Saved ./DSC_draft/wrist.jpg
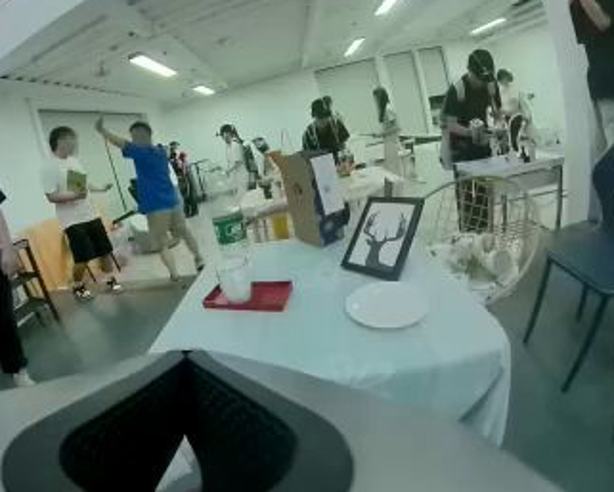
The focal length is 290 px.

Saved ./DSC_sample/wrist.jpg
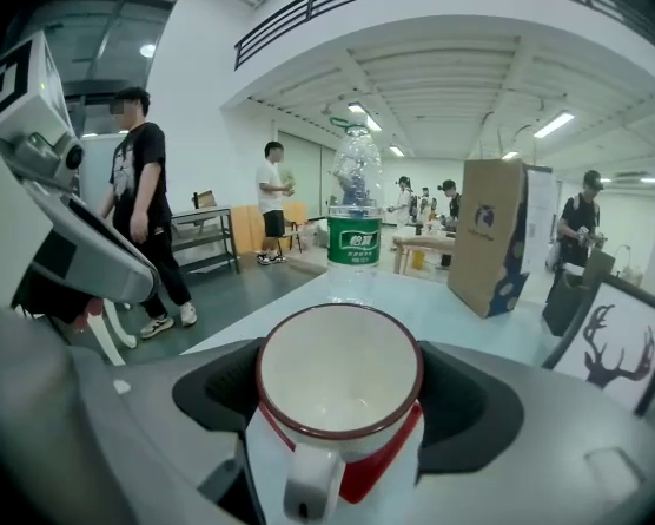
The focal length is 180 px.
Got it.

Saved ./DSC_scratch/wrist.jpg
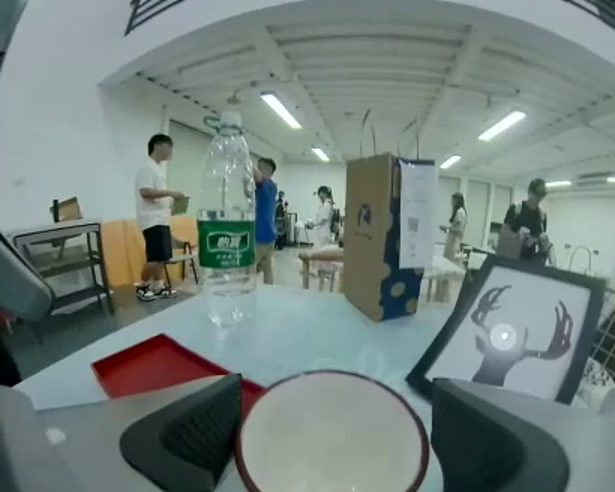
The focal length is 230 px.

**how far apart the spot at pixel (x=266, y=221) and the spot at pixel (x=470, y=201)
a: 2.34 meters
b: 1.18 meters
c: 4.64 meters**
c: 4.64 meters

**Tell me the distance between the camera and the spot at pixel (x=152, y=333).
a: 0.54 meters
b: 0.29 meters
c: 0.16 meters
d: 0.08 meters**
b: 0.29 meters

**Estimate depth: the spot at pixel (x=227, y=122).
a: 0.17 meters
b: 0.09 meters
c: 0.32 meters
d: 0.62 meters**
c: 0.32 meters

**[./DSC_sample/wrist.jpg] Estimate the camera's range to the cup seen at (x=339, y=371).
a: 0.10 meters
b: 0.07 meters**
b: 0.07 meters

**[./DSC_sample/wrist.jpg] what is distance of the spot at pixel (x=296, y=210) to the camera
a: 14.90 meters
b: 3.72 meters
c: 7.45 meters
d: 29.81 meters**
b: 3.72 meters

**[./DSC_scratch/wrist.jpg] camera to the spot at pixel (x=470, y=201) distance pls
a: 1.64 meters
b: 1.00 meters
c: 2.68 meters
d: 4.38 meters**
d: 4.38 meters

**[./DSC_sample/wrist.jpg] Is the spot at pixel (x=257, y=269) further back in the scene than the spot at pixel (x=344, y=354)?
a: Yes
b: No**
a: Yes

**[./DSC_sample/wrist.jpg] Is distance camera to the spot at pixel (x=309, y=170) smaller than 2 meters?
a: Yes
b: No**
b: No

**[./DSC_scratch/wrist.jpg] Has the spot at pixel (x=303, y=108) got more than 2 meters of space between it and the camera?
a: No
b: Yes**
b: Yes

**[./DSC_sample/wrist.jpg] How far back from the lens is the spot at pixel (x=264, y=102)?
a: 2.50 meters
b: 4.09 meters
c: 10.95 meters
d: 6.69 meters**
a: 2.50 meters

